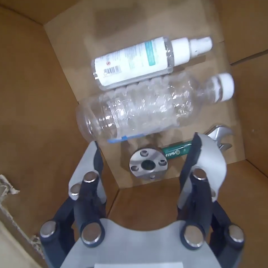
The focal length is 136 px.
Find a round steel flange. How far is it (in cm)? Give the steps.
Location: (148, 164)
Opposite edges: (129, 163), (167, 163)
Size in pixels = 167 - 129 = 38 px
Actual size ≈ 5.6 cm
Depth = focal length × actual size / size in pixels = 136 × 5.6 / 38 = 20.0 cm
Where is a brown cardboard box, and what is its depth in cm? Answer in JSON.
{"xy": [13, 97], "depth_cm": 12.1}
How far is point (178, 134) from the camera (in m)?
0.21
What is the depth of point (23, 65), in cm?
13.9
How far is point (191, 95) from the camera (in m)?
0.14
